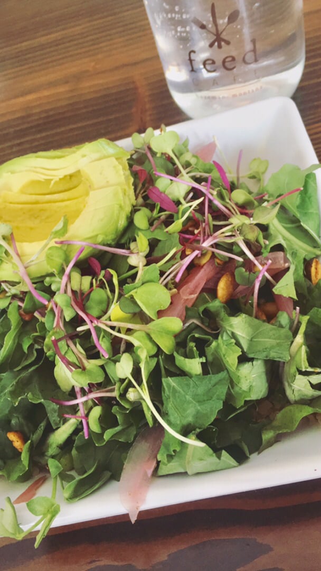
### What's the 3D distance the sliced red onion at column 140, row 469 to the green leaf at column 195, row 461? A rough figure will do. Spell it out.
one inch

### Could you tell me how far apart the arugula leaf at column 254, row 335 and the purple sprout stem at column 65, row 281 really are? A rough figure will do. Spell it out.
four inches

